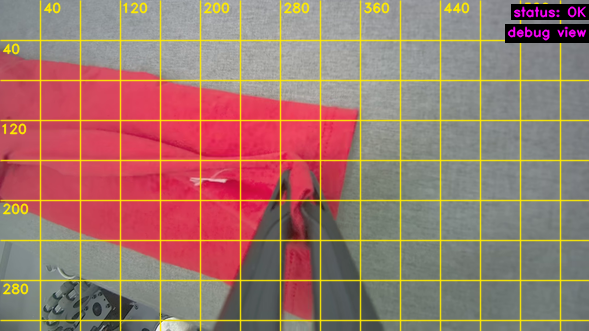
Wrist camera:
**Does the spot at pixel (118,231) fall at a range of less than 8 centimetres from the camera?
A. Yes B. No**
B

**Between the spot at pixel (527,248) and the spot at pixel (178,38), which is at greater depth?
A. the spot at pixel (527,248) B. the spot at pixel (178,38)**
B

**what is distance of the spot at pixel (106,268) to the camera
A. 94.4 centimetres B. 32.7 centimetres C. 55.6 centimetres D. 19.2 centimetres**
D

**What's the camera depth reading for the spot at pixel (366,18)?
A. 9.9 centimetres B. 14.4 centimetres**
B

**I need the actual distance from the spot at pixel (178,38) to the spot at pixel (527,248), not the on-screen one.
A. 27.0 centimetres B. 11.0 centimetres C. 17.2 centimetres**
A

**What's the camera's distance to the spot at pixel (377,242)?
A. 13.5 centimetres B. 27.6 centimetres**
A

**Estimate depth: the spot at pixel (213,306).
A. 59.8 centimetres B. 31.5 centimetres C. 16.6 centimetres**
C

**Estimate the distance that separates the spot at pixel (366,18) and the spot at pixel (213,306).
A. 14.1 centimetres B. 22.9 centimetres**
B

